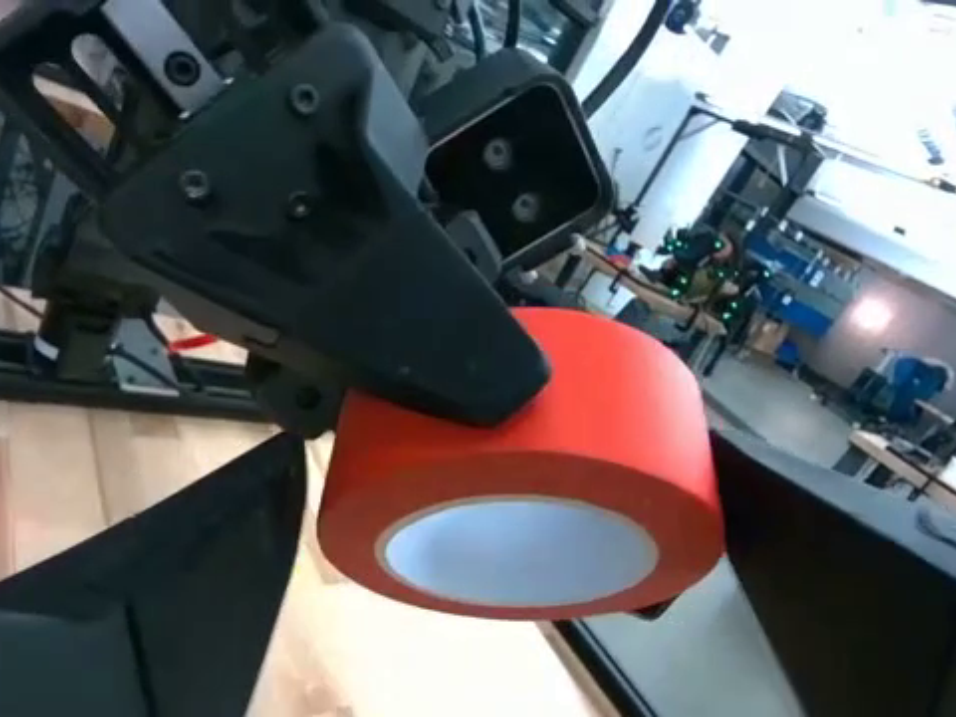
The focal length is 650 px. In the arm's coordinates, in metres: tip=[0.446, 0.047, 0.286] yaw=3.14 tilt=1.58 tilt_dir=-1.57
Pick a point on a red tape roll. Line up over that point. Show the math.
Red tape roll: pixel (540, 518)
Spot straight below the gripper: (489, 527)
Gap right in the image ≈ 0.007 m
Gap up in the image ≈ 0.000 m
Image right, in the arm's axes = (cos(yaw), sin(yaw)) = (cos(3.14), sin(3.14)) = (-1.000, 0.002)
Image up, in the arm's axes = (-sin(yaw), cos(yaw)) = (-0.002, -1.000)
Move = gap right · image right + gap up · image up = 0.007 · (-1.000, 0.002) + 0.000 · (-0.002, -1.000) = (-0.007, 0.000) m
New position = tip + move = (0.446, 0.047) + (-0.007, 0.000) = (0.439, 0.047) m
Distance to move = √((-0.007)² + 0.000²) = 0.007 m
Lined up before moving (within 0.02 m)? 0.007 < 0.02, so yes
